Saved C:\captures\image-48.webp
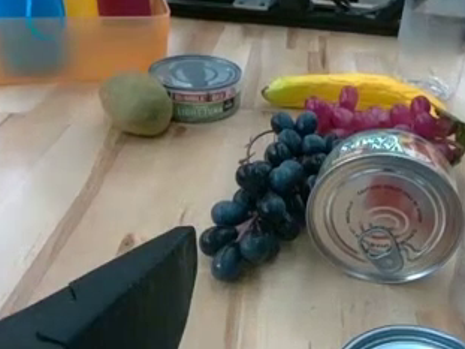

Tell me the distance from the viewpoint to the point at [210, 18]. 27.8in
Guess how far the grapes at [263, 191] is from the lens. 11.8in
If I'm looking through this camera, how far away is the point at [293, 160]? 12.0in
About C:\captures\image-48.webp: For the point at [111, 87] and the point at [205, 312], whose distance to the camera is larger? the point at [111, 87]
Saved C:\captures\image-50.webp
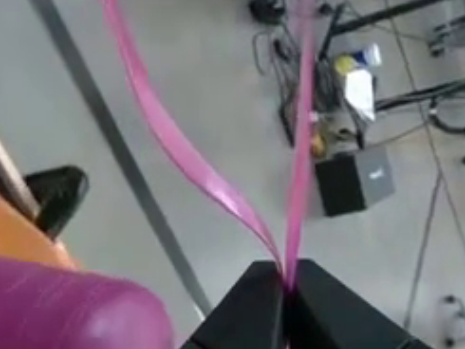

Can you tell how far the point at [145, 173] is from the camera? 76.2in
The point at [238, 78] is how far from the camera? 99.2in
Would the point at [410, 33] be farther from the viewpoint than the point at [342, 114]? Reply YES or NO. YES
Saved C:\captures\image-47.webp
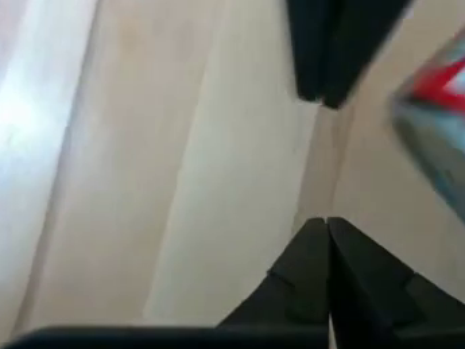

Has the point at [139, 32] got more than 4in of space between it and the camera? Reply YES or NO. YES
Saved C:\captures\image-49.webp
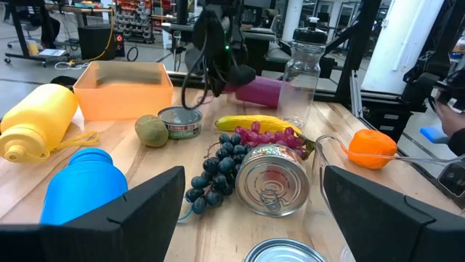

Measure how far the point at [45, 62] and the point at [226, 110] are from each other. 177.1in
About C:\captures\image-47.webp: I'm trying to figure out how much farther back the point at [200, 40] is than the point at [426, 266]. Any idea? 1.5in
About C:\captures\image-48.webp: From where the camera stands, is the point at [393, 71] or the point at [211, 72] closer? the point at [211, 72]
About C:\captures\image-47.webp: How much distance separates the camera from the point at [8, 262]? 6.9in
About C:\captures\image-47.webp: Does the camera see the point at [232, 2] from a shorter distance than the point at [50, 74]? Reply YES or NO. YES
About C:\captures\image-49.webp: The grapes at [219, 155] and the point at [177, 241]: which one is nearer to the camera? the point at [177, 241]
